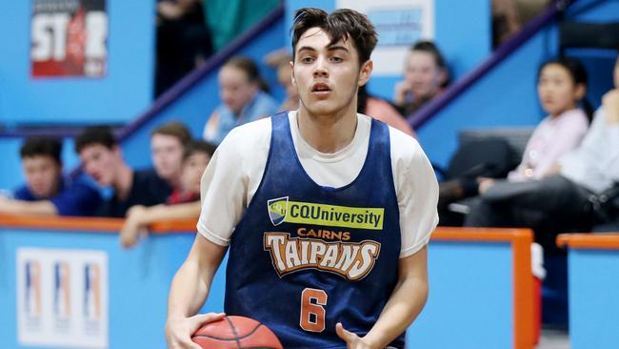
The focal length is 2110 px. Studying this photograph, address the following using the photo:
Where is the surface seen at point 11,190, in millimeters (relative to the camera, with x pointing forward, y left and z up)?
(18266, 2580, -136)

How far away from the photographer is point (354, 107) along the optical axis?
657cm

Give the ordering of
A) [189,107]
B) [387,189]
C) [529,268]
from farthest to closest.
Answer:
1. [189,107]
2. [529,268]
3. [387,189]

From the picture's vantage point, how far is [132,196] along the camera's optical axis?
13016 millimetres

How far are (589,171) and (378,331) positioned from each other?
176 inches

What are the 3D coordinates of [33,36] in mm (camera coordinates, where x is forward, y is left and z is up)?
(18562, 2429, 1212)

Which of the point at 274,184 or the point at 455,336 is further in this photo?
the point at 455,336

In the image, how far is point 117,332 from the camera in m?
10.4

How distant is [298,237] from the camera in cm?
655

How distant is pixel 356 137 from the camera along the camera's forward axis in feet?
21.7

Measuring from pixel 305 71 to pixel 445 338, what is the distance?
338cm

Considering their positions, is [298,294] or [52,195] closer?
[298,294]

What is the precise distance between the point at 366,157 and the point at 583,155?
433 cm

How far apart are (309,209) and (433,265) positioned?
10.2 feet

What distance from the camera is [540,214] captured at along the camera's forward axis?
10422 millimetres

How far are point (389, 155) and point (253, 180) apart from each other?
426 mm

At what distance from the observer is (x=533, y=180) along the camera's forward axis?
34.0 feet

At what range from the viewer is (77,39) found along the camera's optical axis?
59.7 feet

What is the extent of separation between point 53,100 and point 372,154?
12077 millimetres

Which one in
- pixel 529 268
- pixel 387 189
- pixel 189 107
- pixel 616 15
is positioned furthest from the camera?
pixel 189 107

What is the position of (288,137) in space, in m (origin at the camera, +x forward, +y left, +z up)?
(6.59, 0.07, 0.11)

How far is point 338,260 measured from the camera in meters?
6.57

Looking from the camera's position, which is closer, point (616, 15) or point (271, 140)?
point (271, 140)
